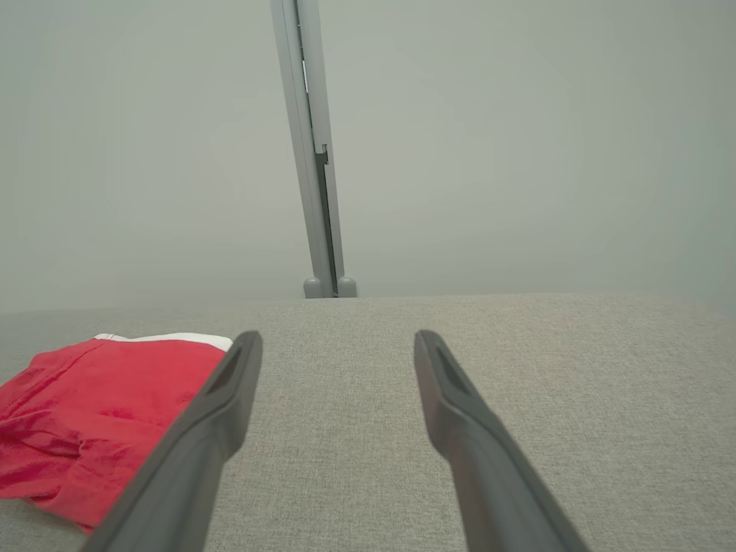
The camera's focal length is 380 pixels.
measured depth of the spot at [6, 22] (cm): 60.4
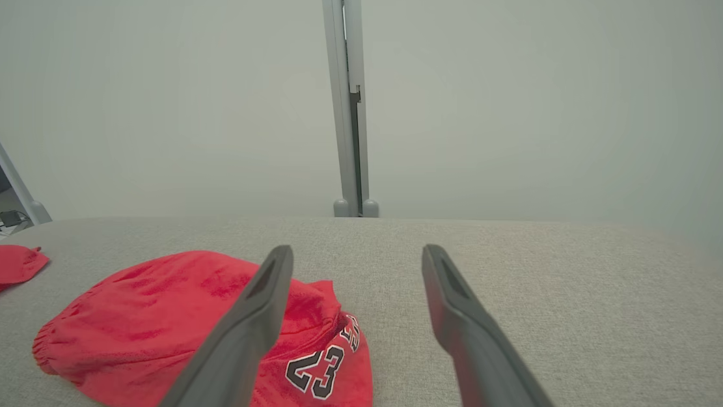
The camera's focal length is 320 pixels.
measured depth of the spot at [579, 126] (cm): 64.8
